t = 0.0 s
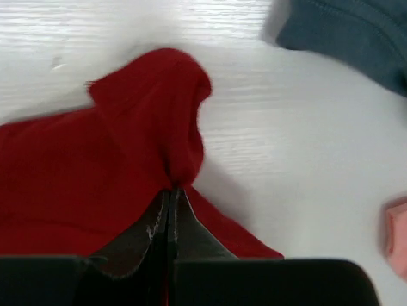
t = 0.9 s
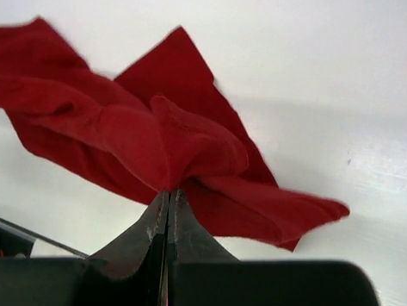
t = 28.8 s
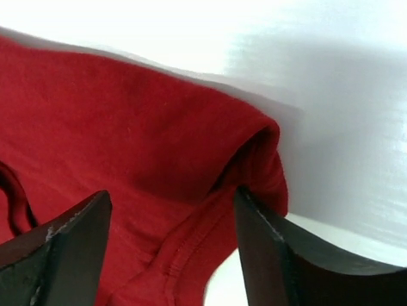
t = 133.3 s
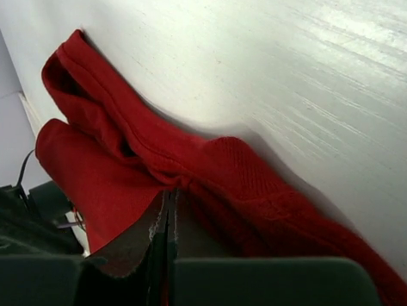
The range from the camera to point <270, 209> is 4.0 inches.
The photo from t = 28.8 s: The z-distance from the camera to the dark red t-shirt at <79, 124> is 6.5 inches.
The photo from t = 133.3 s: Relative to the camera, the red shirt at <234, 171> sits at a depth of 4.3 inches.
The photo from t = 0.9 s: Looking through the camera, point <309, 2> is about 18.8 inches away.
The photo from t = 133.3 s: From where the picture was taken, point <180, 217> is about 4.3 inches away.
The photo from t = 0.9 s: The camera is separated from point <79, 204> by 22.3 inches.
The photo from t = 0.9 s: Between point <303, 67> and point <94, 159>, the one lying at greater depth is point <94, 159>.
